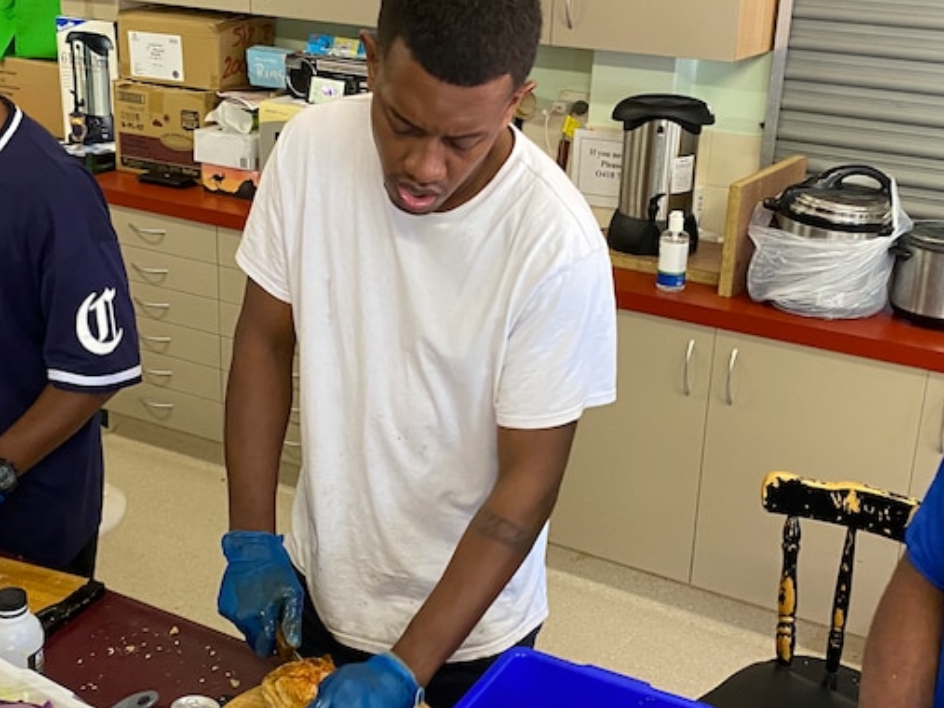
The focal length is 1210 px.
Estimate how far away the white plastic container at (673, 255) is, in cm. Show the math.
Endpoints: (677, 209), (671, 291)
Physical span ≈ 21.6 cm
Apparent span = √((677 − 671)² + (291 − 209)²) = 82 px
Distance = focal length × physical span ÷ apparent span = 1210 × 21.6 ÷ 82 = 318.7 cm
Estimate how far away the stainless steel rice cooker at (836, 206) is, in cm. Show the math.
Endpoints: (762, 203), (893, 203)
Physical span ≈ 32.0 cm
Apparent span = 893 − 762 = 131 px
Distance = focal length × physical span ÷ apparent span = 1210 × 32.0 ÷ 131 = 295.6 cm
